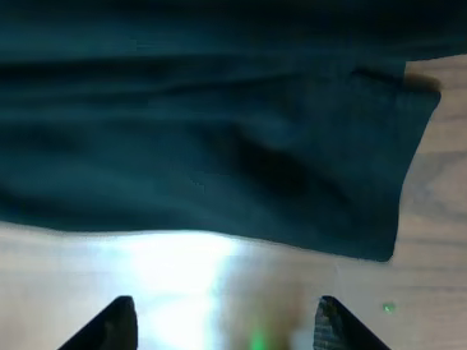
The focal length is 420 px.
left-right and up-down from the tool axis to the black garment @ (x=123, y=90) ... 4.4 cm left, 3.1 cm up.
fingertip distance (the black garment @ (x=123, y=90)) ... 11.7 cm.
